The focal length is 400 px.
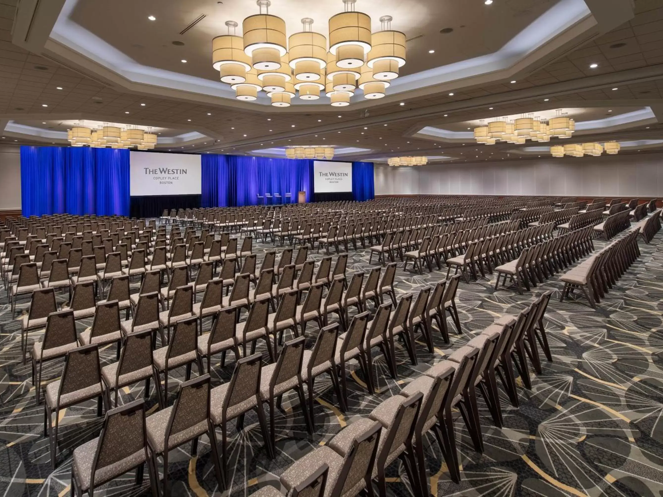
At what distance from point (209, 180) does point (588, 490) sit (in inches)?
1037

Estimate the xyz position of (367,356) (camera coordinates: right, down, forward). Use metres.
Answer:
(0.34, 1.03, 3.86)

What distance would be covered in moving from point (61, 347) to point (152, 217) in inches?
886

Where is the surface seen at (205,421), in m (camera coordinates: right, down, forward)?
(-0.83, 1.13, 2.61)

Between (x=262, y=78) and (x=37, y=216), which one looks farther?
(x=37, y=216)

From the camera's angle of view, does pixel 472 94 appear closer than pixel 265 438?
No

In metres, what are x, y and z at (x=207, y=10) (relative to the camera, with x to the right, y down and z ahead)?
(-2.03, -3.90, 6.55)

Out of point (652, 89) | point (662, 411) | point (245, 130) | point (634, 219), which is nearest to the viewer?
point (662, 411)

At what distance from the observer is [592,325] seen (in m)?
5.75

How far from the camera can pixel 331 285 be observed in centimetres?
530

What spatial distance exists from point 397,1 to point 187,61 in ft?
16.8

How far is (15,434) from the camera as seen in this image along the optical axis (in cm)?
311

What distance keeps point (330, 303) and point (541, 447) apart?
277 cm

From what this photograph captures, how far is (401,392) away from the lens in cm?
287

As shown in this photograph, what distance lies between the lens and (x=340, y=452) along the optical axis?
2304 millimetres

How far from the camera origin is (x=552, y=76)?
8720 mm

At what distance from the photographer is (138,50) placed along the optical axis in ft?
27.1

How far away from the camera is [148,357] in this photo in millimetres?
3336

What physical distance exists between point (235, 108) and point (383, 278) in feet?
26.9

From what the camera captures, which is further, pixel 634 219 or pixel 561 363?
pixel 634 219

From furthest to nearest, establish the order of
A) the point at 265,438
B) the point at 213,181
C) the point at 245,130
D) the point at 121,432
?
the point at 213,181, the point at 245,130, the point at 265,438, the point at 121,432

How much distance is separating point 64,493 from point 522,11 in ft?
27.4

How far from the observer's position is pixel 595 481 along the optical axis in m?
2.69
